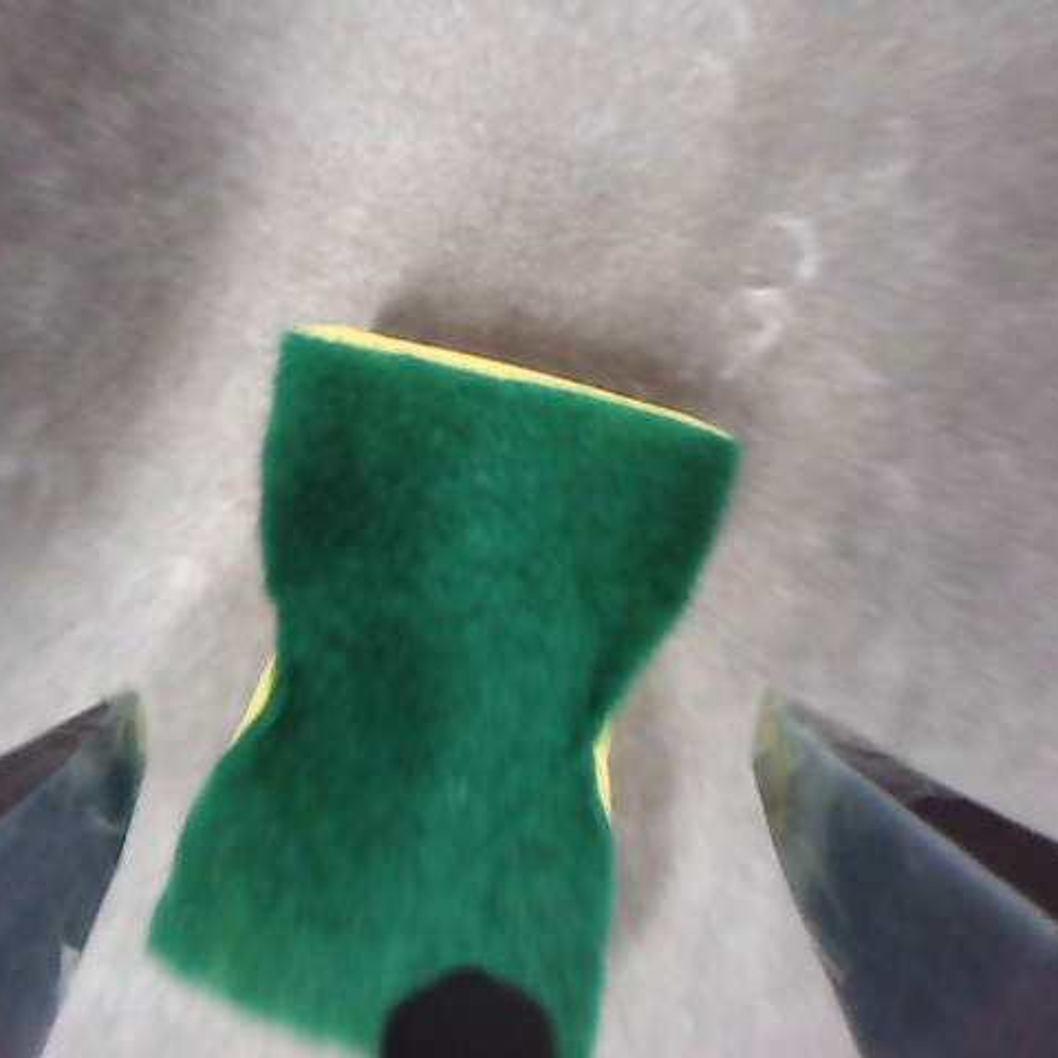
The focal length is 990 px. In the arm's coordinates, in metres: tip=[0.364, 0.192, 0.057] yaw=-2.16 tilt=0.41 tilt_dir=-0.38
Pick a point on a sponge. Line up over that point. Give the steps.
Sponge: at (490, 530)
Where the gripper would land: (457, 705)
Gap right in the picture: about 0.004 m
Gap up in the picture: about 0.026 m
Picture right, in the arm's axes = (cos(yaw), sin(yaw)) = (cos(-2.16), sin(-2.16)) = (-0.556, -0.831)
Picture up, in the arm's axes = (-sin(yaw), cos(yaw)) = (0.831, -0.556)
Move = gap right * picture right + gap up * picture up = 0.004 * (-0.556, -0.831) + 0.026 * (0.831, -0.556) = (0.019, -0.018) m
New position = tip + move = (0.364, 0.192) + (0.019, -0.018) = (0.383, 0.174) m
Length of the move = sqrt(0.019^2 + (-0.018)^2) = 0.026 m
Lined up already (within 0.02 m)? 0.026 >= 0.02, so no
